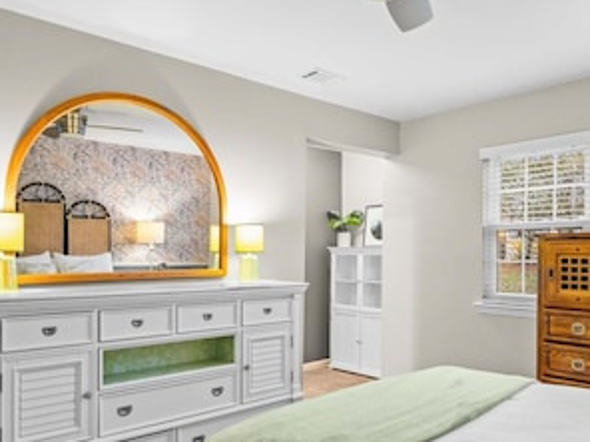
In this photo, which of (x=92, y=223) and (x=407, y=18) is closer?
(x=407, y=18)

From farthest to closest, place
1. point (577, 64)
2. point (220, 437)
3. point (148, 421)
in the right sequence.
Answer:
point (577, 64) → point (148, 421) → point (220, 437)

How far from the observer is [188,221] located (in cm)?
349

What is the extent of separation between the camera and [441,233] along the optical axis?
4.68 m

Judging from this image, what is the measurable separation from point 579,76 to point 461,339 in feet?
7.20

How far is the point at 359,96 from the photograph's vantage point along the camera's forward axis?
171 inches

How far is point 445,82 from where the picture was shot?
400cm

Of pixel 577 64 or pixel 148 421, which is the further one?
pixel 577 64

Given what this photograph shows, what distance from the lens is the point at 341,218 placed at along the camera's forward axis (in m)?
6.44

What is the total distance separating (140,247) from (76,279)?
16.5 inches

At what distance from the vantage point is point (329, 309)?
21.0 ft

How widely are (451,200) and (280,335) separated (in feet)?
6.99

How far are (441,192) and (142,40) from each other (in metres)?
2.72

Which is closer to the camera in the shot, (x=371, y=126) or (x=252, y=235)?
(x=252, y=235)

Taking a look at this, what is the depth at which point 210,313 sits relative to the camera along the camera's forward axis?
9.86 feet

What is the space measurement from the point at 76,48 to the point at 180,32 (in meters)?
0.58

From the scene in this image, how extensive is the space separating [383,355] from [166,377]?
9.21 ft

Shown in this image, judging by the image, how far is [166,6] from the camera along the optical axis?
9.44 feet

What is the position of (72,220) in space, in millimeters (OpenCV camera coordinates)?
(-1222, 7, 3031)

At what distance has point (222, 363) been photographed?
3.10 m

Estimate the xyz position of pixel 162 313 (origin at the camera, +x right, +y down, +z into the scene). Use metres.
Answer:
(-0.69, 0.50, 2.81)

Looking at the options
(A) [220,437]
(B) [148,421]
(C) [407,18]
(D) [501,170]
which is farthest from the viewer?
(D) [501,170]

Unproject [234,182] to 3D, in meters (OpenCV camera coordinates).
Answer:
(-0.41, -0.25, 3.78)
